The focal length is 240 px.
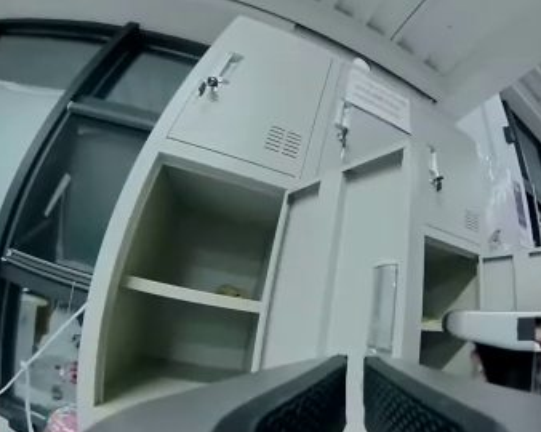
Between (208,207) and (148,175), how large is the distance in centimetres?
26.8

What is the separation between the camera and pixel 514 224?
2.292 ft

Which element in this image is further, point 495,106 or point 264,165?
point 495,106

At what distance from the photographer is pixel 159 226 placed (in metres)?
0.571

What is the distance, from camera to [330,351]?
0.850 ft

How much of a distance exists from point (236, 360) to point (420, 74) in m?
1.947

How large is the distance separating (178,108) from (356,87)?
449 mm

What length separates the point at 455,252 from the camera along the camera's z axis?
520 mm

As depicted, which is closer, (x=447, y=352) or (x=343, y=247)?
(x=343, y=247)

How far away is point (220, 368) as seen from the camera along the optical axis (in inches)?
26.31

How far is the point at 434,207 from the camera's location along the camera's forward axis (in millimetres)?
526

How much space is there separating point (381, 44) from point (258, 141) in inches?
59.74

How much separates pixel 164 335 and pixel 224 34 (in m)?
0.824

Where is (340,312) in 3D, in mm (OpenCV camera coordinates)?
(80, 118, 269)

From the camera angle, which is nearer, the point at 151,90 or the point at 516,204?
the point at 516,204

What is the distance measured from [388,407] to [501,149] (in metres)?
2.577

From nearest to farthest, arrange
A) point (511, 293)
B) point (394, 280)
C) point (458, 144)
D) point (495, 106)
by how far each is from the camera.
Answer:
point (394, 280) → point (511, 293) → point (458, 144) → point (495, 106)

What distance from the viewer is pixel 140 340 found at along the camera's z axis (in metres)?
0.569

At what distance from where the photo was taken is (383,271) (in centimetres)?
23.4

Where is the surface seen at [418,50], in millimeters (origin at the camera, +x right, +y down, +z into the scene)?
(939, -1225, 1320)

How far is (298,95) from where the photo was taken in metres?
0.548

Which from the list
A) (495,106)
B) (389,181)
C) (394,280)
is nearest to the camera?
(394,280)

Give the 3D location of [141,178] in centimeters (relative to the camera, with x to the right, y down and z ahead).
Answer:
(-22.2, -6.5, 42.2)
